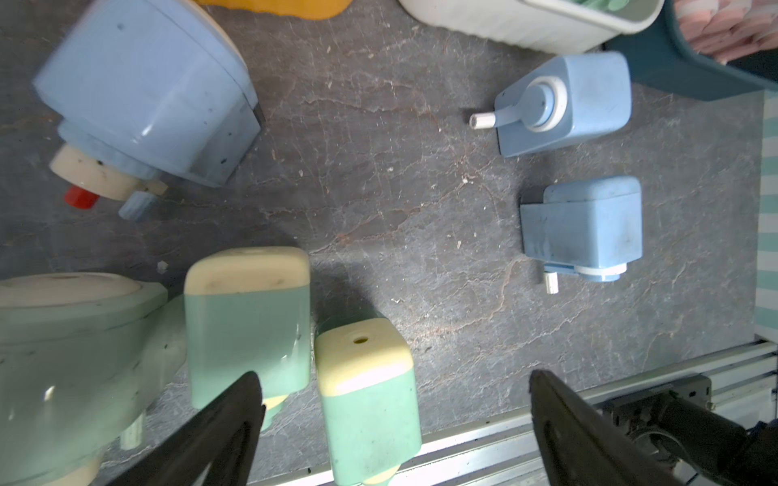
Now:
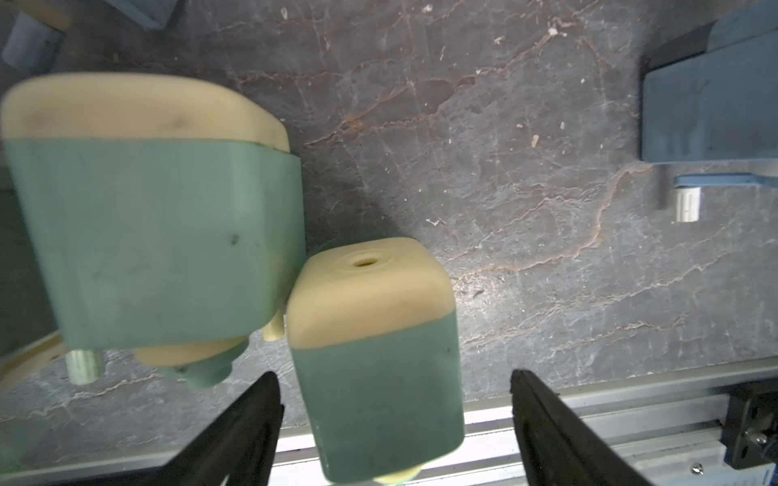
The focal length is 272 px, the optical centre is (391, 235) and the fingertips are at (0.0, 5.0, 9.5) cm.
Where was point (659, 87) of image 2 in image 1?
[526, 214]
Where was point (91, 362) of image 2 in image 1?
[140, 429]
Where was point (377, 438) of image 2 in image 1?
[371, 449]
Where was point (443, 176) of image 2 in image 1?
[402, 270]
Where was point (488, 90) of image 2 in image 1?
[429, 215]
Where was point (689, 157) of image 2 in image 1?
[545, 257]
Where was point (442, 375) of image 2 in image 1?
[408, 405]
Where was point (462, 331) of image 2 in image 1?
[418, 379]
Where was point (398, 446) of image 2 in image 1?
[383, 454]
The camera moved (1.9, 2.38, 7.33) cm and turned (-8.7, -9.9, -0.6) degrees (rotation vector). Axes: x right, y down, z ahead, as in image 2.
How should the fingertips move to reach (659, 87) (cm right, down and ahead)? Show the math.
In image 1: (526, 214)
Lens distortion: small, but non-square pixels can throw off triangulation
Estimated depth ~ 15.2 cm
Right of the camera ~ 15.0 cm
Down from the camera ~ -7.8 cm
Offset = (right, down, depth) - fingertips = (15.0, -7.8, 15.2) - (0.0, 5.0, 9.5) = (15.0, -12.8, 5.7) cm
Between the fingers? no
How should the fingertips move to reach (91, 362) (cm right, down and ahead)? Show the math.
In image 1: (140, 429)
Lens distortion: small
With the camera's turn undone = (140, 429) rotated by (8.7, 9.9, 0.6) degrees = (230, 352)
Parallax in x = 230 - 91 = 139 px
Pixels from centre = 230 - 391 = -161 px
Depth = (focal length * move right - pixels from centre * move ahead) / parallax = (272 * 1.9 - (-161) * 7.33) / 139 = (516.8 - (-1180.13)) / 139 = 1696.93 / 139 = 12.2 cm
Right of the camera ~ -13.5 cm
Down from the camera ~ 5.4 cm
Offset = (right, down, depth) - fingertips = (-13.5, 5.4, 12.2) - (0.0, 5.0, 9.5) = (-13.5, 0.4, 2.7) cm
Between the fingers? no
